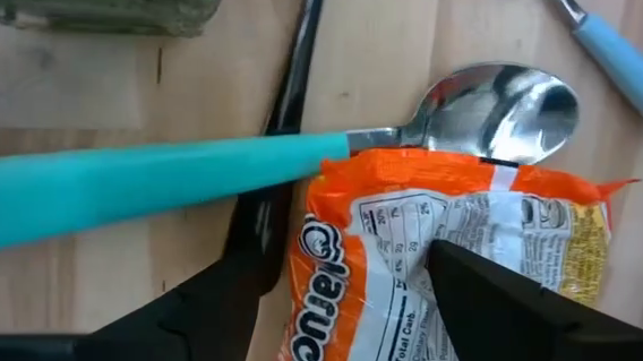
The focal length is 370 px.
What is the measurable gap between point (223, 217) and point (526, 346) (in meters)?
0.08

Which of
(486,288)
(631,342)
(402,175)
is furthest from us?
(402,175)

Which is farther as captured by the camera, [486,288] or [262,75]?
[262,75]

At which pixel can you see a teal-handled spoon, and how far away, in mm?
(152, 182), 82 mm

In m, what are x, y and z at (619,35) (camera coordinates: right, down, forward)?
(0.113, -0.055, 0.142)

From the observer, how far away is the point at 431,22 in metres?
0.12

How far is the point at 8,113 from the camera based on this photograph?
79 mm

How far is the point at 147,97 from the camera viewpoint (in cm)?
9.0

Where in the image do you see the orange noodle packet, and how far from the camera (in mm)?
(401, 295), 96 mm

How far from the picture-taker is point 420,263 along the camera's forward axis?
10.0cm

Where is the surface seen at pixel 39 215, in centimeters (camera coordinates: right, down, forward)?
(-5.8, 0.7, 7.4)

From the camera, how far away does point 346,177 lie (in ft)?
0.32

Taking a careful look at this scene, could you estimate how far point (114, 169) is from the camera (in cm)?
7.8

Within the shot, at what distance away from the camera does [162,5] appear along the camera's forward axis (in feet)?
0.25

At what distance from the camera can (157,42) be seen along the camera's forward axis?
0.09m

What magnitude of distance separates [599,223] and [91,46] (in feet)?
0.50

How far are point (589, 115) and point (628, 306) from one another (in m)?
0.13

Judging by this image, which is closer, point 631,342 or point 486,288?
point 631,342

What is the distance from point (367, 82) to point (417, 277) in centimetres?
5.9
